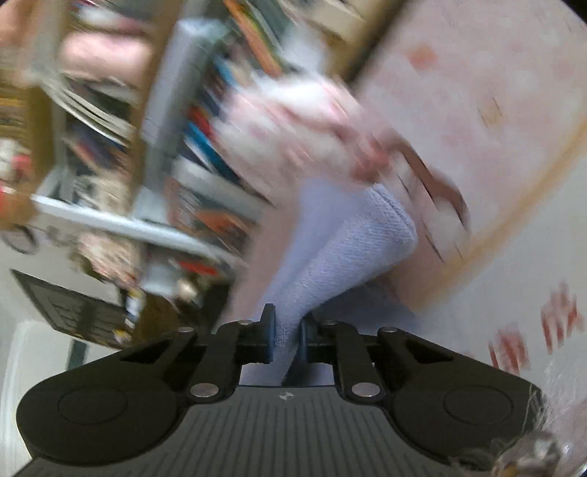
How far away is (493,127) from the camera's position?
150mm

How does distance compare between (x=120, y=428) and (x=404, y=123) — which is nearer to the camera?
(x=120, y=428)

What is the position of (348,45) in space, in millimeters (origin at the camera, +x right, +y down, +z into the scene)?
(86, -294, 336)

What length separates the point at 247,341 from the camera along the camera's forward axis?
86 millimetres

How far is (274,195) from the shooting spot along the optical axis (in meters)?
0.48

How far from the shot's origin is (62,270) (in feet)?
3.89

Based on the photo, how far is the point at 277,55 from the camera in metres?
0.40

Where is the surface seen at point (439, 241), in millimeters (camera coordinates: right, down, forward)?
(110, 1, 186)

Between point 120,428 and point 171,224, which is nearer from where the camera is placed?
point 120,428

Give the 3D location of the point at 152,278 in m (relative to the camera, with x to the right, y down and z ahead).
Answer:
(-0.530, 0.148, 0.927)

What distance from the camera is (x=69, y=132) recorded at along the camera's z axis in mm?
418

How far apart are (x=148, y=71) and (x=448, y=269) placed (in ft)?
1.53

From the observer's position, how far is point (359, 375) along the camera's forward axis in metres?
0.06

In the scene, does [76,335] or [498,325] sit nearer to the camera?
[498,325]

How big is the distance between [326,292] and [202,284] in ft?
2.72

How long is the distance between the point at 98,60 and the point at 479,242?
531 millimetres

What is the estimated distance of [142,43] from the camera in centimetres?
29.5

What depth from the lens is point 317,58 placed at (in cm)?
38.3

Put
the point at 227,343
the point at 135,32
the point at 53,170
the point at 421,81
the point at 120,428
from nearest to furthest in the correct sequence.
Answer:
the point at 120,428
the point at 227,343
the point at 421,81
the point at 135,32
the point at 53,170

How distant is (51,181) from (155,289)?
0.55 m

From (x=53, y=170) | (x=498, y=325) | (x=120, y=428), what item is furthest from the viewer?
(x=53, y=170)

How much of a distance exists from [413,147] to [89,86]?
20.25 inches

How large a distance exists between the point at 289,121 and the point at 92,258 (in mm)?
665
